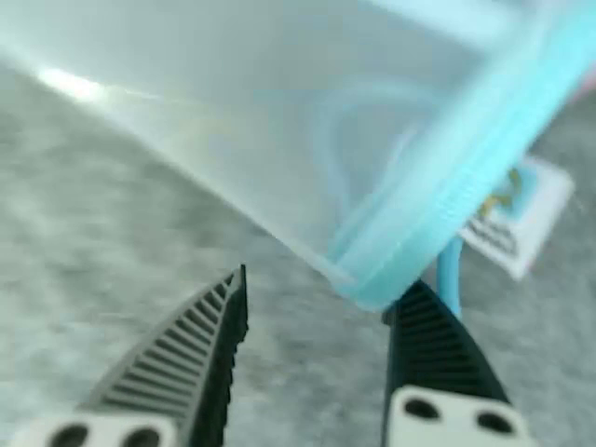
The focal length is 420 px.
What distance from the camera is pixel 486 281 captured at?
0.138 m

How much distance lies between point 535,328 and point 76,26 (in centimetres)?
17.2

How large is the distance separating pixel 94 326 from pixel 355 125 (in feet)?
0.364

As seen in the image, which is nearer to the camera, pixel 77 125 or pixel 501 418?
pixel 501 418

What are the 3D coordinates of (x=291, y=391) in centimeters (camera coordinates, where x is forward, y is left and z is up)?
(15.1, 0.2, -6.0)

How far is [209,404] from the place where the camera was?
84mm

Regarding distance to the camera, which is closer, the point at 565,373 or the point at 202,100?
the point at 202,100

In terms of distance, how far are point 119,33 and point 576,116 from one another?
135 millimetres

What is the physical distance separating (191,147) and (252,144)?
1.9 centimetres

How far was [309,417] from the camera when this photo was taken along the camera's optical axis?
0.505ft

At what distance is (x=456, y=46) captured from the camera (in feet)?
0.390

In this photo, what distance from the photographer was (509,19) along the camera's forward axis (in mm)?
116

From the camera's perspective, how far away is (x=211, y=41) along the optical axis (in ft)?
0.395

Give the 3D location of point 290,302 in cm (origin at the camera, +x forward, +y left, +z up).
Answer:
(14.2, 0.2, -2.6)

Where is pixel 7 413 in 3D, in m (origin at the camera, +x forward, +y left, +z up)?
(0.158, 0.109, -0.071)

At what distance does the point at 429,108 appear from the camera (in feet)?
0.403

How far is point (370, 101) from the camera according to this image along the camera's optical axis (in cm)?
12.3

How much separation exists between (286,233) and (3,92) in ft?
0.313

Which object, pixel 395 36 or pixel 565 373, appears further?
pixel 565 373

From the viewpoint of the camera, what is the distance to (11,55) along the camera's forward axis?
12.3cm

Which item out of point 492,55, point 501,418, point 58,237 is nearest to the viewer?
point 501,418

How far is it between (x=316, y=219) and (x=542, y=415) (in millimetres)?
110

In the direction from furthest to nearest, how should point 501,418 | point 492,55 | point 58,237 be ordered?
point 58,237
point 492,55
point 501,418
